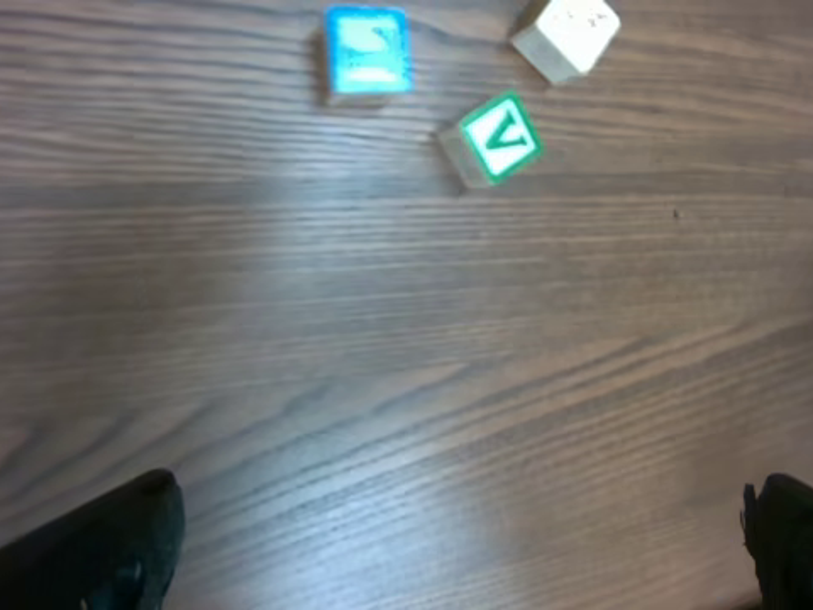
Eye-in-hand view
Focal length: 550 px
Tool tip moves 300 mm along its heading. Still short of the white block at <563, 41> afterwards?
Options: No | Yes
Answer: No
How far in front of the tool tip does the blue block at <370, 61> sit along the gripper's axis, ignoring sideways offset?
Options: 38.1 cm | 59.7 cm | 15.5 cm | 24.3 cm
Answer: 15.5 cm
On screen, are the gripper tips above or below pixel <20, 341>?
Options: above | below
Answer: below
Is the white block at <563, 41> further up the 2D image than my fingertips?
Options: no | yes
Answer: yes
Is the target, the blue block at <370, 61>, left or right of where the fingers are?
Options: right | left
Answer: left
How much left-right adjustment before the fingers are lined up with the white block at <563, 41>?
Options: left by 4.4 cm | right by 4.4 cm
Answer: right by 4.4 cm
